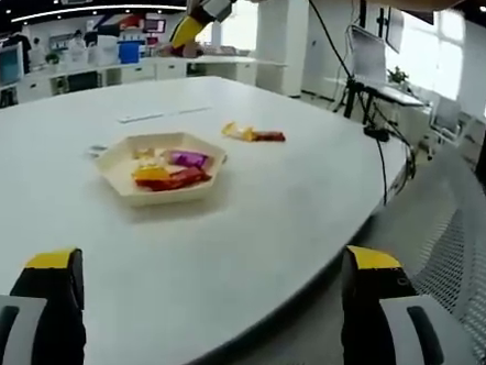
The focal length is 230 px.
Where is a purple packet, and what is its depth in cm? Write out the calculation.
Pixel: (187, 158)
Opposite edges: (165, 156), (208, 161)
Size in the image = √((208 − 165)² + (161 − 156)²) = 43 px
Real size ≈ 7.7 cm
Depth = focal length × real size / size in the image = 230 × 7.7 / 43 = 41.2 cm
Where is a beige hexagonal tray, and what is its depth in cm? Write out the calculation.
Pixel: (117, 164)
Opposite edges: (102, 175), (224, 161)
Size in the image = √((224 − 102)² + (175 − 161)²) = 123 px
Real size ≈ 20.3 cm
Depth = focal length × real size / size in the image = 230 × 20.3 / 123 = 38.0 cm
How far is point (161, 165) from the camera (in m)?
0.39
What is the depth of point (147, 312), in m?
0.17
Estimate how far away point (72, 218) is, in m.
0.26
